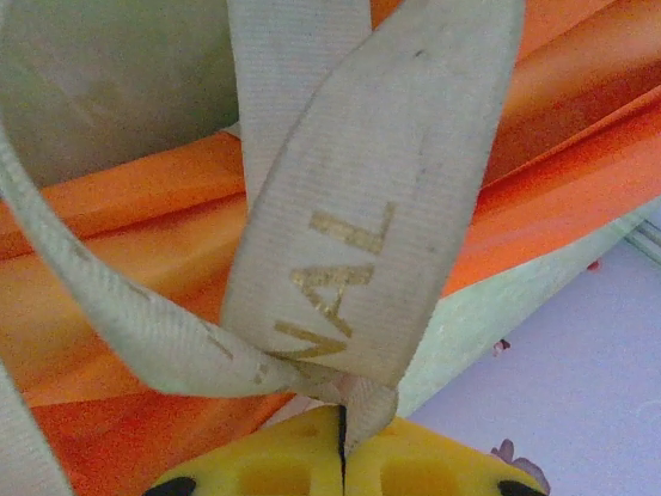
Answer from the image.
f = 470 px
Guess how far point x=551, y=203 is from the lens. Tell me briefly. Approximately 13.0 cm.
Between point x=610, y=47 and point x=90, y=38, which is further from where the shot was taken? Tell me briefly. point x=610, y=47
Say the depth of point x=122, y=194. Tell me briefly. Estimated at 8.2 cm.
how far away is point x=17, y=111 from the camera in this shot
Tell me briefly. Close to 8.9 cm.
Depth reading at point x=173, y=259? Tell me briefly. Roughly 8.5 cm from the viewpoint.
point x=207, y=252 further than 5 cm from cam Yes.
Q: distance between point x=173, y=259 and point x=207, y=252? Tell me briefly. It comes to 0.6 cm.
